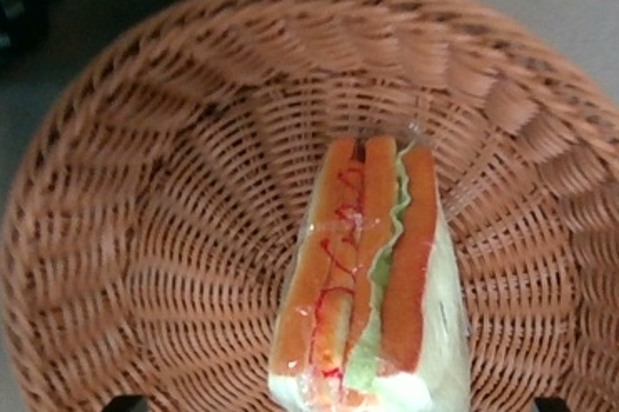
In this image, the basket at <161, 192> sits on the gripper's left.
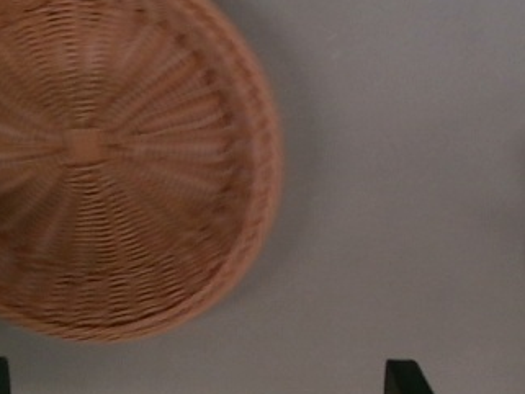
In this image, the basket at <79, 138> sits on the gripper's left.
